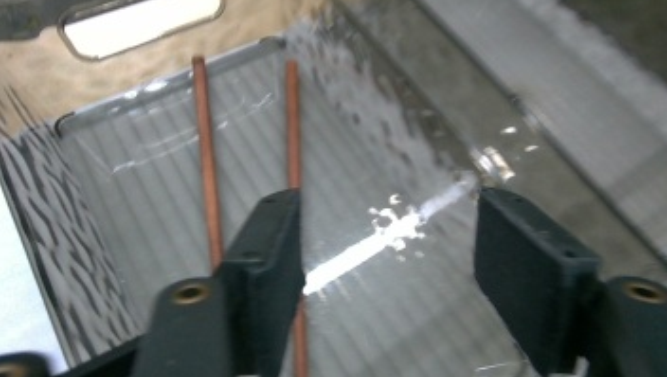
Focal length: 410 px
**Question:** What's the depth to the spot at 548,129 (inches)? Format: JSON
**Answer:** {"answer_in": 10.3}

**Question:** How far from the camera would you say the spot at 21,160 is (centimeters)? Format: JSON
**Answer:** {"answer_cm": 17.0}

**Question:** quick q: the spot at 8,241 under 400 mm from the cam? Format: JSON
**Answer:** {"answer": true}

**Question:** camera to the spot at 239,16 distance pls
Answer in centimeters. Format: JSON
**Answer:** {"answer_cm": 25.7}

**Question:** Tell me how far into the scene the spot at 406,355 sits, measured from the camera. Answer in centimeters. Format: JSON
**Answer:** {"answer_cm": 19.4}

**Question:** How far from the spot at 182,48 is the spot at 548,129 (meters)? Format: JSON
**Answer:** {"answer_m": 0.238}

